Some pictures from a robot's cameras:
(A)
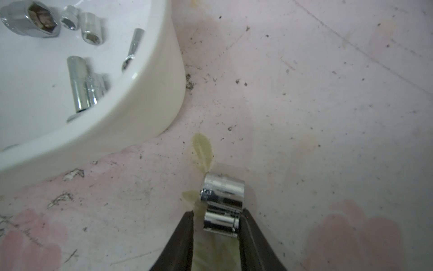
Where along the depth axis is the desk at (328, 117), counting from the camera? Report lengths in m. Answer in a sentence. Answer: I'd say 0.103 metres.
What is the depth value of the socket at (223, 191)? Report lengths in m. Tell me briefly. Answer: Maybe 0.090 metres.
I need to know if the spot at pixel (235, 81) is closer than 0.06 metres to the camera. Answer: No.
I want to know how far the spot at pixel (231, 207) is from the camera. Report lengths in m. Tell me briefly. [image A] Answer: Around 0.089 metres.
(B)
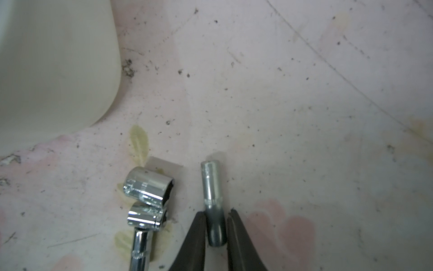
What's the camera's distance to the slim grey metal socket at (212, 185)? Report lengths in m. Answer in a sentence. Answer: I'd estimate 0.093 metres.
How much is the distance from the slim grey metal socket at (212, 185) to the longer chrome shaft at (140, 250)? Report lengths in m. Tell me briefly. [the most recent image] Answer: Looks like 0.057 metres.
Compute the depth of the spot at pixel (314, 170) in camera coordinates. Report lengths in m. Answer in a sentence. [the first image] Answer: I'd say 0.098 metres.
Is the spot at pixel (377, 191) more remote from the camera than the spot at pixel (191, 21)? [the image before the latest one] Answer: No.
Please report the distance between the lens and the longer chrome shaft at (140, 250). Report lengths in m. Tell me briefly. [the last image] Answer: 0.092 metres.
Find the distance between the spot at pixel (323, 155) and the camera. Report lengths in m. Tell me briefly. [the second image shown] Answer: Estimated at 0.096 metres.
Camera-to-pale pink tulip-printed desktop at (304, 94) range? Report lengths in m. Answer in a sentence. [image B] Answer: I'd say 0.100 metres.
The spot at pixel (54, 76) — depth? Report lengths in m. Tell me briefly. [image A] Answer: 0.131 metres or so.
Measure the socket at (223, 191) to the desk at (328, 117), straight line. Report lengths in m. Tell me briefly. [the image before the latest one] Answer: About 0.085 metres, straight-line.
